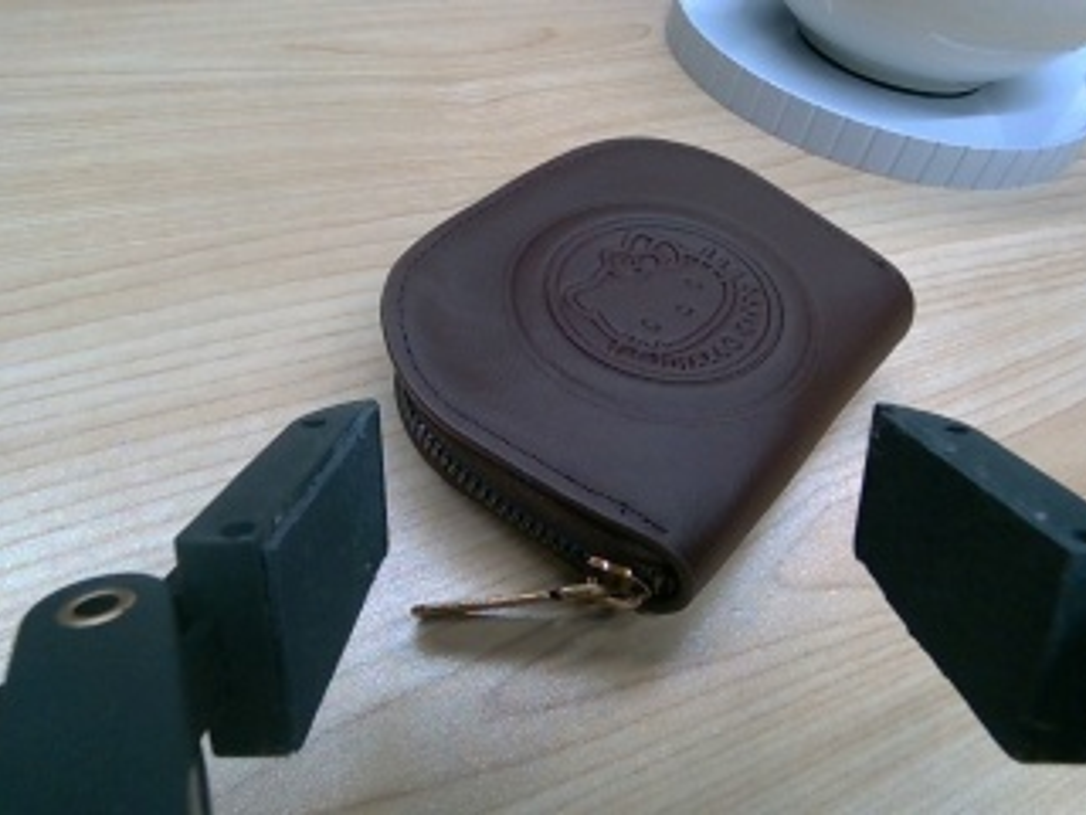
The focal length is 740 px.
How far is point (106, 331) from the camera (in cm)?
15.9
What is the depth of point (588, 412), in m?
0.132
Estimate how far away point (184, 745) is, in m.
0.049
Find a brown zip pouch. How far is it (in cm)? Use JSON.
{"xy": [646, 324], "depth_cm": 14.7}
